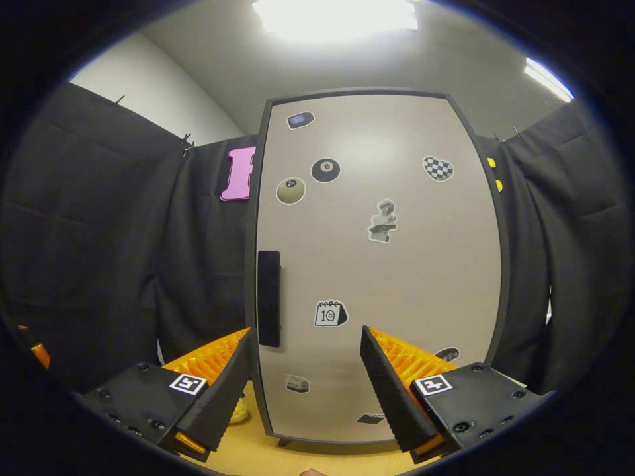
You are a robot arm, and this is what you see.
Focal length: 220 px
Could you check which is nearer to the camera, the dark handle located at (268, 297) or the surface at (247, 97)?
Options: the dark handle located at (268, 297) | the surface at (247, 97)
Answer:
the dark handle located at (268, 297)
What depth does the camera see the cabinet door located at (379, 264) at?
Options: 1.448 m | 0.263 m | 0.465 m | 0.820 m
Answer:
0.263 m
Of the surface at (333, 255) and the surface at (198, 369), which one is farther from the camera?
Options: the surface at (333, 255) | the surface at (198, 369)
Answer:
the surface at (333, 255)
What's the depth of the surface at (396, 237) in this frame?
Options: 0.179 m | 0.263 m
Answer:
0.263 m
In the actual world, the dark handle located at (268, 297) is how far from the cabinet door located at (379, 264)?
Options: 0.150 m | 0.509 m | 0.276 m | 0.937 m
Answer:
0.150 m
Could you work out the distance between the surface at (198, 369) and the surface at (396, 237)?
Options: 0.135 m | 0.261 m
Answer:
0.261 m
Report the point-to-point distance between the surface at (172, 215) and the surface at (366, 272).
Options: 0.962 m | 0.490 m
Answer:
0.962 m
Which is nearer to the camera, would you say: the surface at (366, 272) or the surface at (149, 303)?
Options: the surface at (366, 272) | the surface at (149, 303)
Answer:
the surface at (366, 272)
